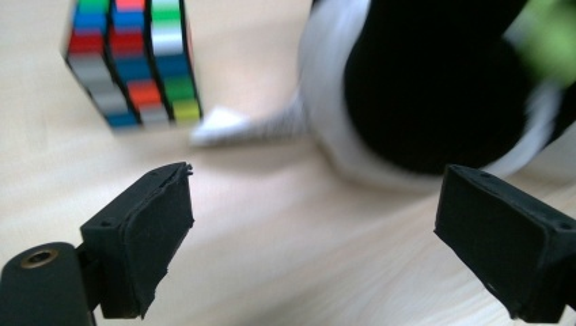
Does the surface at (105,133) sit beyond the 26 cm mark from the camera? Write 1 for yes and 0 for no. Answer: 0
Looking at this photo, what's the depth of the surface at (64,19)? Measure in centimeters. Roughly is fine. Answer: 23 cm
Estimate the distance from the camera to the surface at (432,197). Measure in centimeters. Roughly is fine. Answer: 18 cm
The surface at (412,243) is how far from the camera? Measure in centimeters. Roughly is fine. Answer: 16 cm
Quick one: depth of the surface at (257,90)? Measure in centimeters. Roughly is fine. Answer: 21 cm
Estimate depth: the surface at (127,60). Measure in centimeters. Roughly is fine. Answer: 14 cm
